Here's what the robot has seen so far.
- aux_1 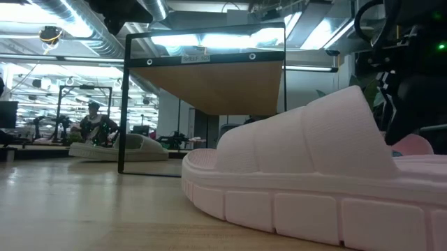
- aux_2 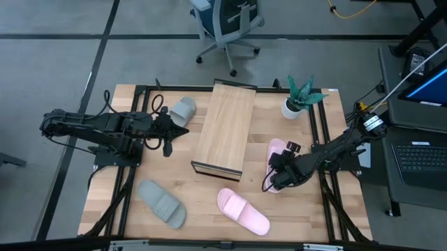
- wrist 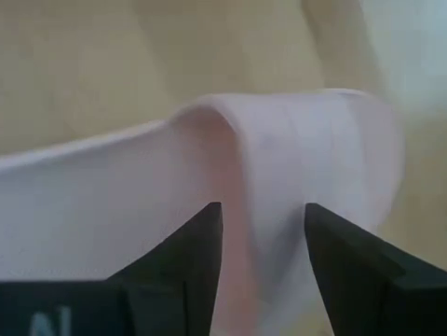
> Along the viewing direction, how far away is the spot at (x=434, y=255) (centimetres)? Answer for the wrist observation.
22.5 cm
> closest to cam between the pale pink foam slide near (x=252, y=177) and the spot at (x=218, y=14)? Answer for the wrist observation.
the pale pink foam slide near (x=252, y=177)
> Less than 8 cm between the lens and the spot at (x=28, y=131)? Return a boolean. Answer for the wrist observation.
false
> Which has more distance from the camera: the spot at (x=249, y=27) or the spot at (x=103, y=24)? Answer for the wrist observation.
the spot at (x=249, y=27)
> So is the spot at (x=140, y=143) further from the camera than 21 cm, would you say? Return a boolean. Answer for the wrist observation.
false
